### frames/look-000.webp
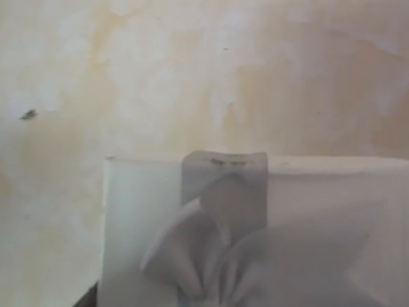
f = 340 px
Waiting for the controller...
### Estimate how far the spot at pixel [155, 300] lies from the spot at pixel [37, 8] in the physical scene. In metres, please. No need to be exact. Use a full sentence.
Going straight from the spot at pixel [37, 8] to the spot at pixel [155, 300] covers 0.24 meters.

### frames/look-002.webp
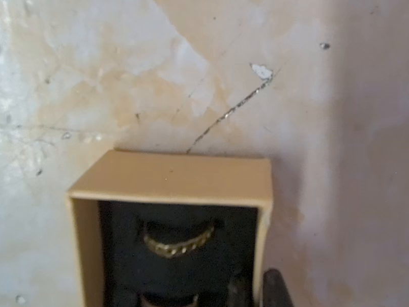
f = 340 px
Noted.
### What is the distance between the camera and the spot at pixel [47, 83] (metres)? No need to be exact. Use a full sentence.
From the viewpoint of this photo, the spot at pixel [47, 83] is 0.10 meters away.

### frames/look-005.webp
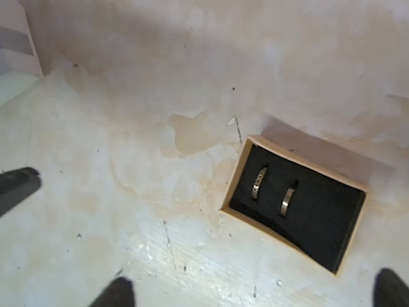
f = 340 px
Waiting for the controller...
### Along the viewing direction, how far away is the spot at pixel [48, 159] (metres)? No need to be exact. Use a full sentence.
The camera sees the spot at pixel [48, 159] at a depth of 0.30 meters.

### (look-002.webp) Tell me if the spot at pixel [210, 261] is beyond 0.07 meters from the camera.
Yep

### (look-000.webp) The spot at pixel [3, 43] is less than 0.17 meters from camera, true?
Nope

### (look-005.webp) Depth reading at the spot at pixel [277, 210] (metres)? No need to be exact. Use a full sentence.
Judging by eye, the spot at pixel [277, 210] is 0.21 meters from the camera.

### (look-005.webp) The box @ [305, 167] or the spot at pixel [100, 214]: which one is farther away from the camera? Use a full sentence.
Of the box @ [305, 167] and the spot at pixel [100, 214], the one with the larger depth is the spot at pixel [100, 214].

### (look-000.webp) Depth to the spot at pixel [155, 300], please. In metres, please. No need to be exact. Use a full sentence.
The spot at pixel [155, 300] lies at roughly 0.08 meters from the camera.

